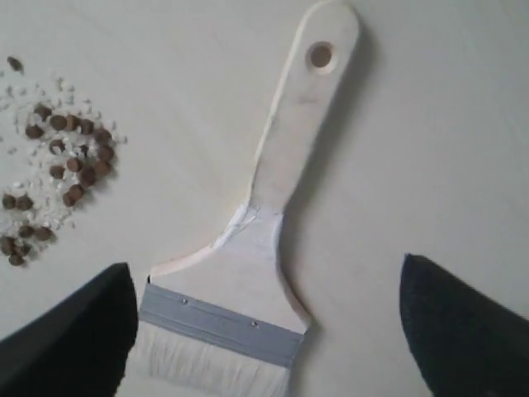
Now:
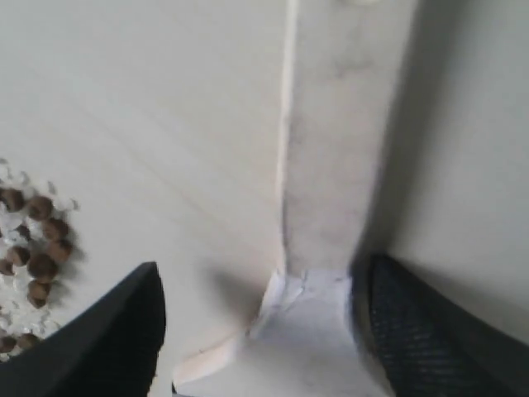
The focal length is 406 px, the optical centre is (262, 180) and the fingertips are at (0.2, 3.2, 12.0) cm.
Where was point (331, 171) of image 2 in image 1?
[287, 149]
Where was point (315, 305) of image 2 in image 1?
[259, 228]
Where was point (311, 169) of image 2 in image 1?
[277, 145]
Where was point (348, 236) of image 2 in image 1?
[287, 188]
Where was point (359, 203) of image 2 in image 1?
[297, 170]
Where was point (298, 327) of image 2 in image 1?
[246, 242]
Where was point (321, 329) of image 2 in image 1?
[258, 245]
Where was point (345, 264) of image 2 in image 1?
[281, 205]
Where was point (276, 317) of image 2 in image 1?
[235, 232]
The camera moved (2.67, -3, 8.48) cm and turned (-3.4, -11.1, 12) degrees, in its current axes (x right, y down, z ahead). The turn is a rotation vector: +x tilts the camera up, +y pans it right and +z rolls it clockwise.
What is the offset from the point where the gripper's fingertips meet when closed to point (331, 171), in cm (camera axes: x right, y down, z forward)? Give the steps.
Match in image 1: (287, 149)
Lens distortion: small
With the camera's turn undone = (287, 149) rotated by (3.4, 11.1, -12) degrees = (358, 110)
Shift in y = 110 - 171 = -61 px
Pixels from centre = 110 - 180 = -70 px
Depth = (focal length · move down - pixels from centre · move ahead) / shift = (406 · (-3) - (-70) · 8.48) / (-61) = (-1218 - (-593.6)) / (-61) = -624.4 / (-61) = 10.2 cm
Right of the camera = (x - centre x) · depth / focal length = (331 - 262) · 10.2 / 406 = 1.7 cm
Down from the camera = (y - centre y) · depth / focal length = (171 - 180) · 10.2 / 406 = -0.2 cm
Offset = (right, down, depth) - fingertips = (1.7, -0.2, 10.2) - (0.2, 3.2, 12.0) = (1.5, -3.4, -1.8) cm
Between the fingers? no
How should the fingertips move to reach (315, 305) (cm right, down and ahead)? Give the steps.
Match in image 1: (259, 228)
Lens distortion: small
With the camera's turn undone = (259, 228) rotated by (3.4, 11.1, -12) degrees = (346, 196)
Shift in y = 196 - 305 = -109 px
Pixels from centre = 196 - 180 = 16 px
Depth = (focal length · move down - pixels from centre · move ahead) / shift = (406 · (-3) - 16 · 8.48) / (-109) = (-1218 - 135.68) / (-109) = -1353.68 / (-109) = 12.4 cm
Right of the camera = (x - centre x) · depth / focal length = (315 - 262) · 12.4 / 406 = 1.6 cm
Down from the camera = (y - centre y) · depth / focal length = (305 - 180) · 12.4 / 406 = 3.8 cm
Offset = (right, down, depth) - fingertips = (1.6, 3.8, 12.4) - (0.2, 3.2, 12.0) = (1.4, 0.6, 0.4) cm
Between the fingers? yes
